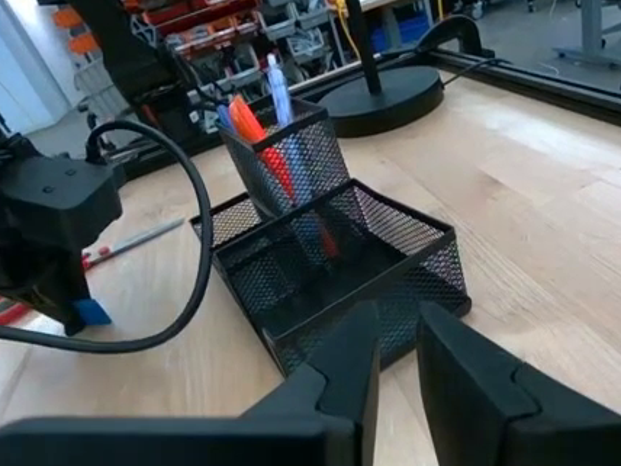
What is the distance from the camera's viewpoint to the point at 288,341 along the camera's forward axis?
207 millimetres

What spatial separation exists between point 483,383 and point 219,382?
0.23 metres

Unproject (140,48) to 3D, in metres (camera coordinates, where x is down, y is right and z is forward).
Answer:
(-0.216, -0.198, 0.579)

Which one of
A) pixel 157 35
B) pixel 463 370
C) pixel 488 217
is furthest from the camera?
pixel 157 35

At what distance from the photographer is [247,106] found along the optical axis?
0.35 metres

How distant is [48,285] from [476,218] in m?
0.30

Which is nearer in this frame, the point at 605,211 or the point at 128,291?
the point at 605,211

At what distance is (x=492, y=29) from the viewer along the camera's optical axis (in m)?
3.88

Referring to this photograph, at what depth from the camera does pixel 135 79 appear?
601 millimetres

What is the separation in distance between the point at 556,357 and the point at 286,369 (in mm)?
123

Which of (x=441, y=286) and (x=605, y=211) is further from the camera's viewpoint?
(x=605, y=211)

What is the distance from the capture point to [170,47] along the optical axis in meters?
0.63

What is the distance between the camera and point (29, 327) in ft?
1.32

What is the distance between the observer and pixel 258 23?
208.2 cm

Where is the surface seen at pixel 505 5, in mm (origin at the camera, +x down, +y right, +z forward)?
(-2005, 1722, 4072)

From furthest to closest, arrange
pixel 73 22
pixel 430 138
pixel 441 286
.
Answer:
pixel 73 22, pixel 430 138, pixel 441 286

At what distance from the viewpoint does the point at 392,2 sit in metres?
2.19

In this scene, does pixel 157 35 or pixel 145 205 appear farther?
pixel 157 35

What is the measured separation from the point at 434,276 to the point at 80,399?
0.752 feet

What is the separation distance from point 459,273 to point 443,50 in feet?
1.65

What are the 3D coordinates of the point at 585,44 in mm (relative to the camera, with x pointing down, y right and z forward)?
(-1117, 1627, 2690)

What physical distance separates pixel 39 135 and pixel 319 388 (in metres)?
5.83

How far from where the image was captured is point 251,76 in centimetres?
214.8
